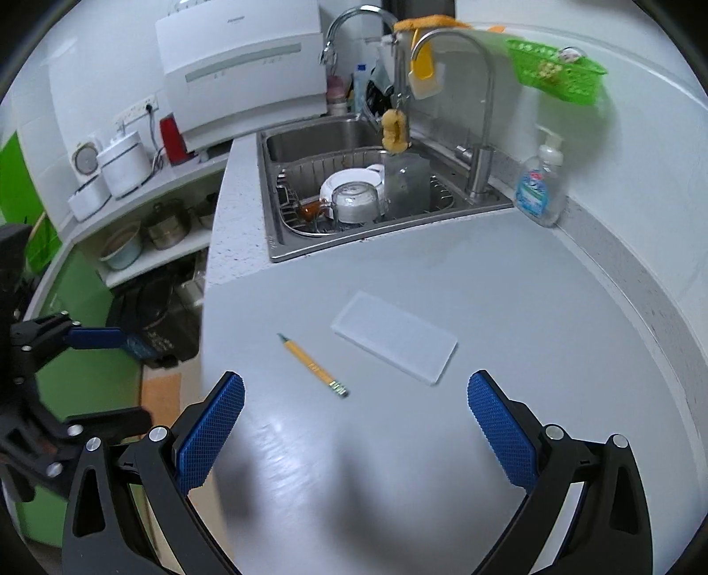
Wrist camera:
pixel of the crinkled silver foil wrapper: not in view
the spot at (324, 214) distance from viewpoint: 46.5 centimeters
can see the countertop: yes
